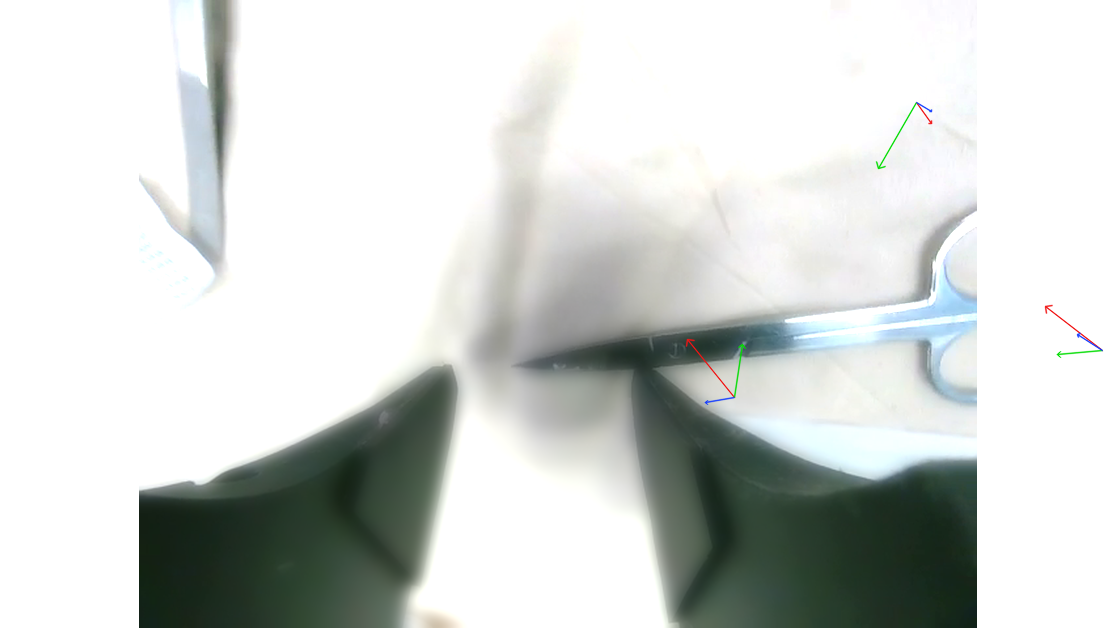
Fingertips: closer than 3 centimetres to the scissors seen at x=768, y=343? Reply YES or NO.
NO.
